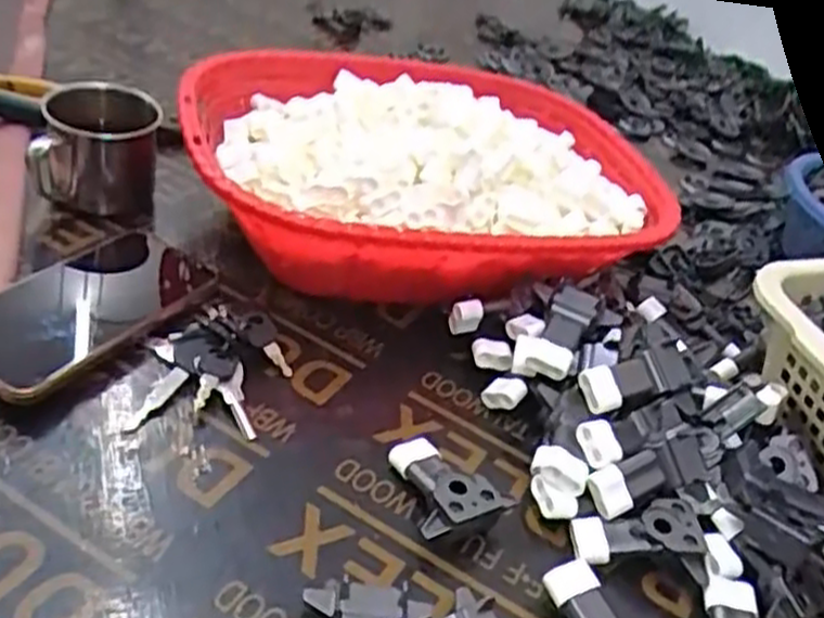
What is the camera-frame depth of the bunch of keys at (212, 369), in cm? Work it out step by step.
Opposite edges: (122, 431), (273, 324)
Real size across the view ≈ 10.7 cm
Size in the image = √((273 − 122)² + (431 − 324)²) = 185 px
Focal length ≈ 840 px
Distance = focal length × real size / size in the image = 840 × 10.7 / 185 = 48.6 cm
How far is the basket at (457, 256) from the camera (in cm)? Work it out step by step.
Opposite edges: (191, 159), (681, 208)
Real size across the view ≈ 37.3 cm
Size in the image = √((681 − 191)² + (208 − 159)²) = 492 px
Distance = focal length × real size / size in the image = 840 × 37.3 / 492 = 63.7 cm
